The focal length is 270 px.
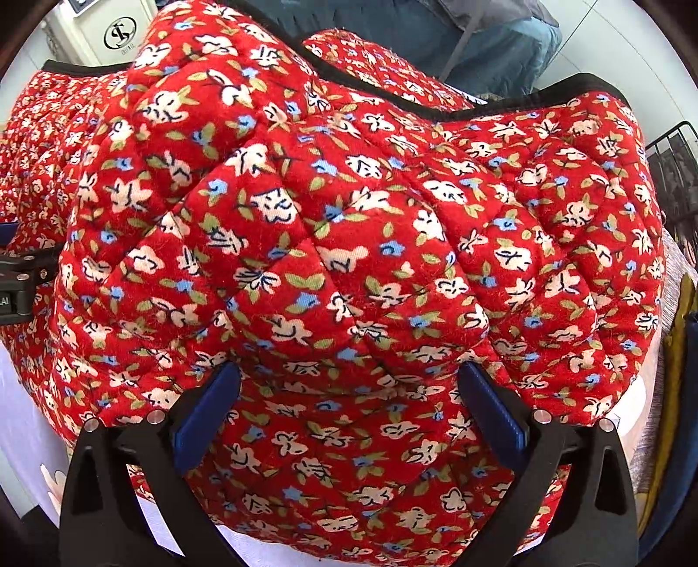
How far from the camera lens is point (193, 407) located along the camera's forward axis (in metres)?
0.063

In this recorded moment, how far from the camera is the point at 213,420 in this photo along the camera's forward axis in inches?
2.77

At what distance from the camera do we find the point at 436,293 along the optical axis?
8.3cm

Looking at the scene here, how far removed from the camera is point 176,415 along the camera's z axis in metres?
0.059

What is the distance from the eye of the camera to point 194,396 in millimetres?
67

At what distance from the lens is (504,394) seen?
0.234 ft

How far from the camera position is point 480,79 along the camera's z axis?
33.4cm

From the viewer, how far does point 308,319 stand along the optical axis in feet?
0.260

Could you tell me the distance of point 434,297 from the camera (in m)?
0.083
